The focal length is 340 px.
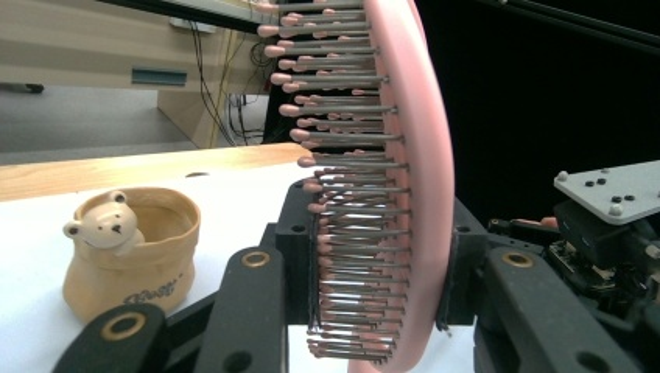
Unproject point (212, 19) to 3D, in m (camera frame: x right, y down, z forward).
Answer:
(-0.366, -0.525, 1.054)

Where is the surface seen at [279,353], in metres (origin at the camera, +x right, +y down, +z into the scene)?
(-0.007, 0.025, 0.049)

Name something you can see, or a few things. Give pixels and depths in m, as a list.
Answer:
- tan fabric pouch [133, 258]: 0.209 m

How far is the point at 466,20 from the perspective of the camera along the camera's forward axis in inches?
42.32

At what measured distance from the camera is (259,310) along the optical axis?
0.191ft

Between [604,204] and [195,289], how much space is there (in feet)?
0.988

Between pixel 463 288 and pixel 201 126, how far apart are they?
176.4 centimetres

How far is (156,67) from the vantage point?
51.96 inches

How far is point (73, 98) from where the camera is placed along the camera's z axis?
1.724 m

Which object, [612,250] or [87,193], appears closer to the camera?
[612,250]

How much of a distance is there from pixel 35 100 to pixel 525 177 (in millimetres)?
2104

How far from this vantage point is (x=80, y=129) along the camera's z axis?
1.503 meters

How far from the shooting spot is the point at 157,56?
4.261ft

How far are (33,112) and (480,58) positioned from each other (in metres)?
1.858

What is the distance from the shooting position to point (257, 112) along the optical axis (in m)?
2.020

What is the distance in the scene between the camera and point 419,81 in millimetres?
69

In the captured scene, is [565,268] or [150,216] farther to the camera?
[150,216]

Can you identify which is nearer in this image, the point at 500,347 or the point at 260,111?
the point at 500,347
